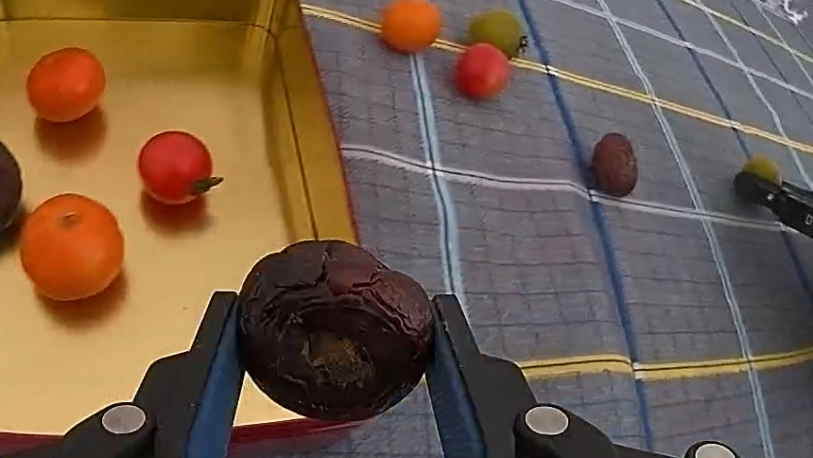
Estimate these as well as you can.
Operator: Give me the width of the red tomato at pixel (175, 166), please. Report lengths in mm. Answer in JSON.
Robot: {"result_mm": 32}
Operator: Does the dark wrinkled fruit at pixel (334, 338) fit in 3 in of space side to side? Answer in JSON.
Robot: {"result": true}
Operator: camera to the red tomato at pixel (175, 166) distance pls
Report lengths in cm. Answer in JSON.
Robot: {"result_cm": 23.5}
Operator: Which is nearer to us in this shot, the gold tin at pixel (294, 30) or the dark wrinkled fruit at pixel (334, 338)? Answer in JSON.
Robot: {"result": "dark wrinkled fruit"}
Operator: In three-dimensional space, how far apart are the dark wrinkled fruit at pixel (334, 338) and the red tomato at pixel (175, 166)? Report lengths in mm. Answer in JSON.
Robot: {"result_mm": 153}
